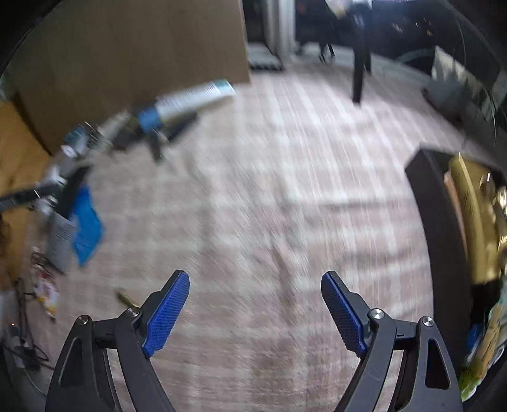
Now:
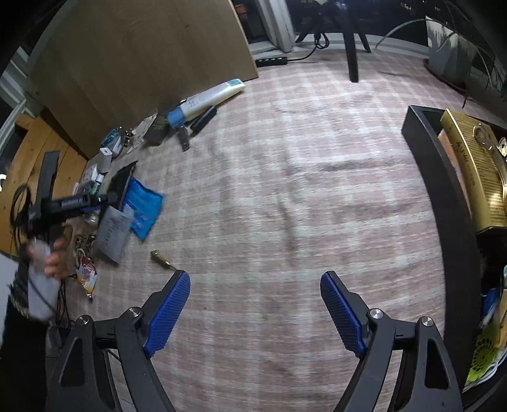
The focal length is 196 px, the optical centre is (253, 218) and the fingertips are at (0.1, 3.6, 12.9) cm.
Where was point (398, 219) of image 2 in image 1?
[397, 266]
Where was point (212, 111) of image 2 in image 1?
[193, 117]
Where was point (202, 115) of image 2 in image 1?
[181, 121]
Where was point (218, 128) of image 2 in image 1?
[199, 140]
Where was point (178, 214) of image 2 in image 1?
[147, 246]
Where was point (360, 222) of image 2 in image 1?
[361, 271]
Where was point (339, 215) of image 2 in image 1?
[340, 262]
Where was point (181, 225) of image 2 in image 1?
[150, 260]
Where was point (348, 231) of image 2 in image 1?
[348, 281]
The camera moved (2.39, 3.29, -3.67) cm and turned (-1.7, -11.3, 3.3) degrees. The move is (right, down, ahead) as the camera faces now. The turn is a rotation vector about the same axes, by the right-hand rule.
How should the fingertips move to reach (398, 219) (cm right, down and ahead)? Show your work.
Same point in image 1: (397, 266)
Lens distortion: too large to triangulate
Depth ≈ 15.4 cm
Right of the camera ≈ 14.2 cm
Down from the camera ≈ 0.1 cm
From the fingertips = (right, down, depth) - fingertips = (14.2, 0.1, 15.4) - (0.1, 3.6, 12.9) = (14.1, -3.5, 2.5) cm
Would the fingertips close on that exact spot? no
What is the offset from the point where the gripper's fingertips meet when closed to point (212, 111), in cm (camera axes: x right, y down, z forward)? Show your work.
Same point in image 1: (193, 117)
Lens distortion: too large to triangulate
Depth ≈ 27.4 cm
Right of the camera ≈ -6.6 cm
Down from the camera ≈ -17.1 cm
From the fingertips = (right, down, depth) - fingertips = (-6.6, -17.1, 27.4) - (0.1, 3.6, 12.9) = (-6.7, -20.7, 14.5) cm
Would the fingertips close on that exact spot? no
